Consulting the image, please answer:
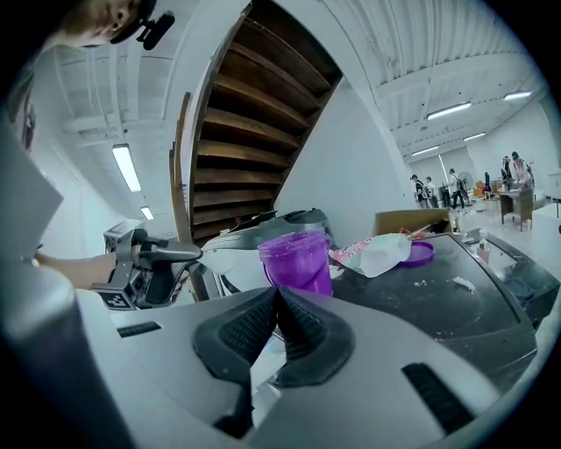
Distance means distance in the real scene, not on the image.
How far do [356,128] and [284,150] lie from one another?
2.902ft

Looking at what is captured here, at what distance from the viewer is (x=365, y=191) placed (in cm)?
123.4

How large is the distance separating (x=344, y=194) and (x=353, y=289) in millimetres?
1303

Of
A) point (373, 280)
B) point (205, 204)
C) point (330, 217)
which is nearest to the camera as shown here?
point (373, 280)

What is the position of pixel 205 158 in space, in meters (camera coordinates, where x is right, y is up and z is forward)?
(-0.677, 0.568, 0.993)

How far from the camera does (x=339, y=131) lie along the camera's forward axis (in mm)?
1235

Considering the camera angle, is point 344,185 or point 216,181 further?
point 344,185

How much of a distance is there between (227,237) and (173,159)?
153.8cm

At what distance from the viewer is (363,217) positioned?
1292 mm

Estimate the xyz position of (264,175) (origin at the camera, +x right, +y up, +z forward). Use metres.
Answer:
(-0.239, 0.613, 1.650)

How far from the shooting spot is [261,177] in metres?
1.622

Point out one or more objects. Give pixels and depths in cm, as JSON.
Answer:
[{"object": "tub", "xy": [298, 261], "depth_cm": 24.1}]

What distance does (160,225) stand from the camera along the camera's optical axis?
2.070 m

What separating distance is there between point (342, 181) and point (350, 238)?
66.6 cm

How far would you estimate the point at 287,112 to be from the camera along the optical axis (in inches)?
43.54

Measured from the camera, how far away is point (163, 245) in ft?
0.566

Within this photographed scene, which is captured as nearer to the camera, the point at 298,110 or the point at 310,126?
the point at 298,110

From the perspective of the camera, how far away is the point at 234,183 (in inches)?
55.58
